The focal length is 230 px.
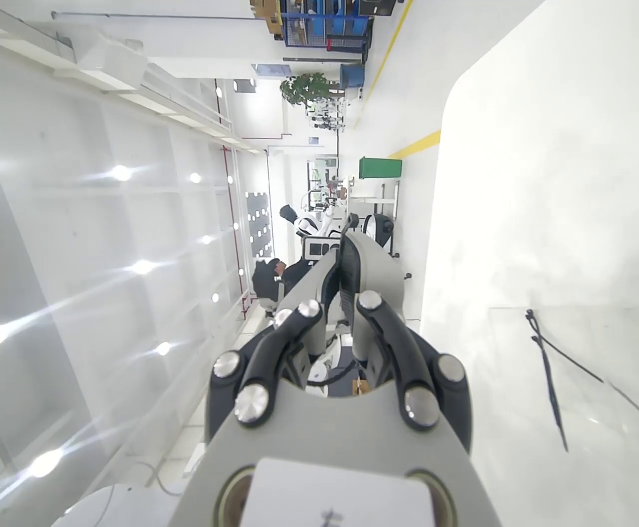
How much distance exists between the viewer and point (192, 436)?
4.087 metres

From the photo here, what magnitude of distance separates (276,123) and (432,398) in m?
7.434

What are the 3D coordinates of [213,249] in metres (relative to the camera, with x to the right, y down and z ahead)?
(-2.998, 0.077, 5.303)

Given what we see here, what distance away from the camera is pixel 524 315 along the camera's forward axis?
0.750ft

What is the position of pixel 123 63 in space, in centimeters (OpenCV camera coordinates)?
(-322.8, -274.5, 332.7)

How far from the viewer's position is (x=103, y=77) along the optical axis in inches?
125.72

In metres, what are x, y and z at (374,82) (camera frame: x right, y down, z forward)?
(0.595, -2.764, 3.730)

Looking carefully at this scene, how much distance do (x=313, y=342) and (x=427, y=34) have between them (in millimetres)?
2734

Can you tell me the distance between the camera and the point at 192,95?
4807mm

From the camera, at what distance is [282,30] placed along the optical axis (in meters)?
3.747

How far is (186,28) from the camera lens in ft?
12.427

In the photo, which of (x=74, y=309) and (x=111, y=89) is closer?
(x=74, y=309)

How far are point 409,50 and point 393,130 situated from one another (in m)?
0.748

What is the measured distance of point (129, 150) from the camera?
11.955ft

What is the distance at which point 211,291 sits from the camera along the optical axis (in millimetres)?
5164

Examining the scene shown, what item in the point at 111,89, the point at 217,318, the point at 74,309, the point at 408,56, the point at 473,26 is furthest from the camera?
the point at 217,318

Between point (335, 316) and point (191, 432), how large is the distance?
5844 millimetres

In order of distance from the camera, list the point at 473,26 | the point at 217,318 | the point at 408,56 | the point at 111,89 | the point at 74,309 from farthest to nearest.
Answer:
1. the point at 217,318
2. the point at 111,89
3. the point at 74,309
4. the point at 408,56
5. the point at 473,26

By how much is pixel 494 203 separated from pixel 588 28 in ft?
0.509

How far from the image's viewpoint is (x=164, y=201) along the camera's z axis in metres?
4.165

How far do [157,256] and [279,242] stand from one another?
3.008 meters

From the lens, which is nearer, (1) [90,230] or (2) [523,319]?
(2) [523,319]

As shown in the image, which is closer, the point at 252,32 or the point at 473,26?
the point at 473,26
